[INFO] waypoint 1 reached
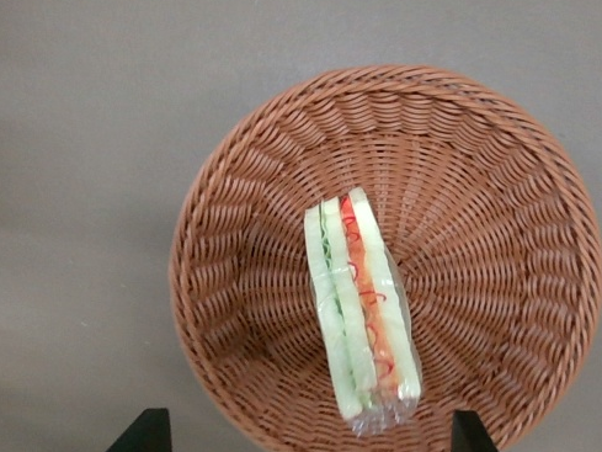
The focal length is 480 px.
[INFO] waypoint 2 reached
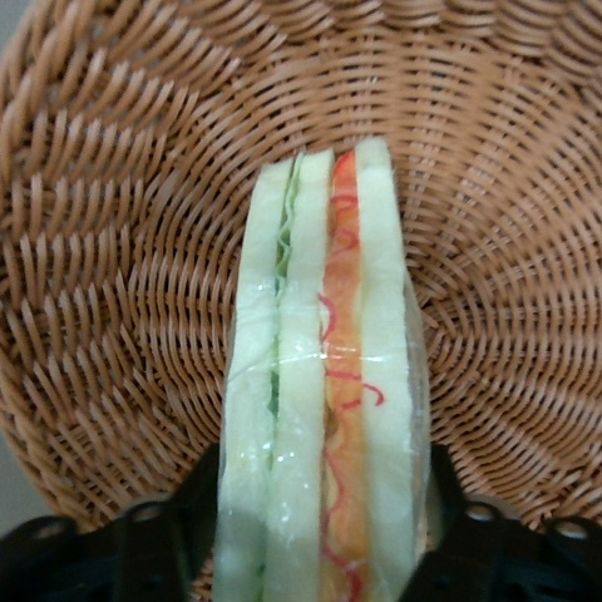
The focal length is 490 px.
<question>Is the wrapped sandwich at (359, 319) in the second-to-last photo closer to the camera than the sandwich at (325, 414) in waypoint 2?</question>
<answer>no</answer>
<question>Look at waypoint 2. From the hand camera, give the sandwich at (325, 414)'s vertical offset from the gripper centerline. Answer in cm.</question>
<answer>3.2cm up</answer>
